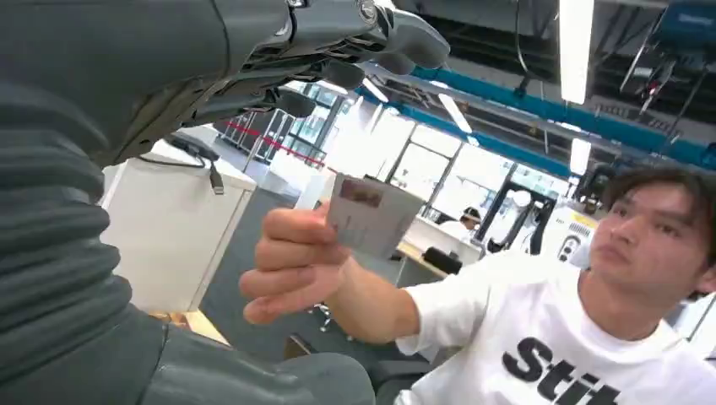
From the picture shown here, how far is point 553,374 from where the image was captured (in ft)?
1.786

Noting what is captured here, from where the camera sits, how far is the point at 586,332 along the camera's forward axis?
1.758ft

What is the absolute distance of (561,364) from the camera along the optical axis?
0.543 metres

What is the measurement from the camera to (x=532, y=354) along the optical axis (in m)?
0.561

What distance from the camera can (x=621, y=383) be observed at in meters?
0.510

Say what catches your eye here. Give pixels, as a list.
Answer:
- card (372, 215)

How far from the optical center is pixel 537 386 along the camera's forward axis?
0.550 metres

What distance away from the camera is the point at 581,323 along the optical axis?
1.779 ft
